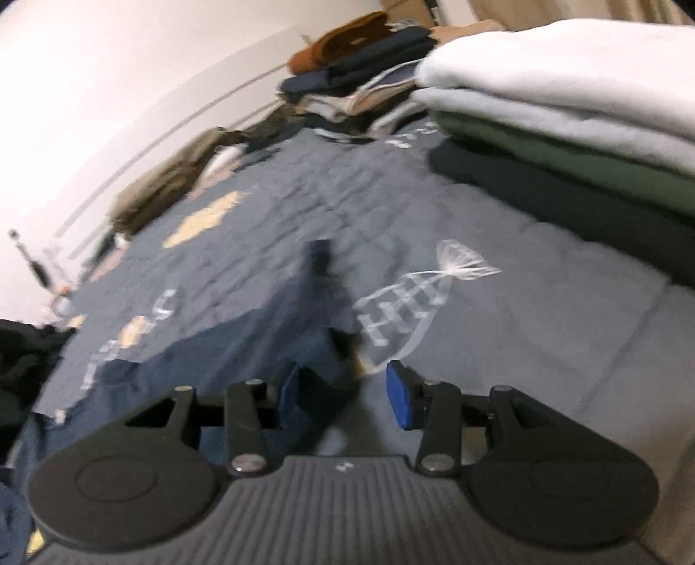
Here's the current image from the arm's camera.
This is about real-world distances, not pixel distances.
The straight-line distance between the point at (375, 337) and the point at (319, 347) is 0.034 m.
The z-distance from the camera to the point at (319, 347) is 0.173 m.
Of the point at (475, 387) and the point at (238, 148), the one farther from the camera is the point at (238, 148).
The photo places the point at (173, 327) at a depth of 0.337 m.
